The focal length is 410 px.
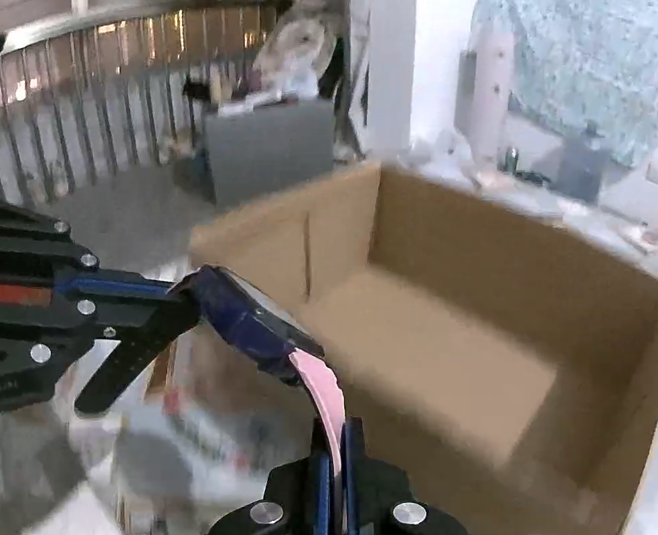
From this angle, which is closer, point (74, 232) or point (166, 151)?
point (74, 232)

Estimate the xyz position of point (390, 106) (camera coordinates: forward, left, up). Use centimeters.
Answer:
(200.9, -30.7, 84.4)

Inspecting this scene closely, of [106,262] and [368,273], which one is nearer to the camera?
[368,273]

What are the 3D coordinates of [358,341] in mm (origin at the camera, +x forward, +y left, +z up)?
(341, -25, -61)

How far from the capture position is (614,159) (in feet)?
5.696

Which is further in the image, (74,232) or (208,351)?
(74,232)

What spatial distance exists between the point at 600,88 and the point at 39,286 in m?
2.346

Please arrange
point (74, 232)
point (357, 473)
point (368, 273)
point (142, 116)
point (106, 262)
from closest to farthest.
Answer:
point (357, 473)
point (368, 273)
point (106, 262)
point (74, 232)
point (142, 116)

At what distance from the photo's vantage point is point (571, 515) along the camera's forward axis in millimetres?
110

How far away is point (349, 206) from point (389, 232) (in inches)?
1.99

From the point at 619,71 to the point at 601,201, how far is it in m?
0.736

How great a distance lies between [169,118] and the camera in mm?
2541

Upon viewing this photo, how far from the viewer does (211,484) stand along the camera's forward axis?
0.221 meters

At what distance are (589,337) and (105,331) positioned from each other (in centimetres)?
33.3

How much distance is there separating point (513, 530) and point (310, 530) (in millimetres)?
124

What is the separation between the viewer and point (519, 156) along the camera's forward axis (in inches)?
83.69

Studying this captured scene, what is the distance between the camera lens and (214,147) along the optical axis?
1651 millimetres

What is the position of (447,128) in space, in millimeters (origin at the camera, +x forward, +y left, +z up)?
(2183, -655, 806)

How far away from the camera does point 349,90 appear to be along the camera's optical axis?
211.3 cm

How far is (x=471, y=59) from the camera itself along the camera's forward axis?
6.898 ft

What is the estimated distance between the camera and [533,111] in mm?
1971

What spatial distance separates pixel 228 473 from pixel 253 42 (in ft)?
10.146

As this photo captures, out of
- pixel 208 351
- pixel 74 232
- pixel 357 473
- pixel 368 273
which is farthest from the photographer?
pixel 74 232
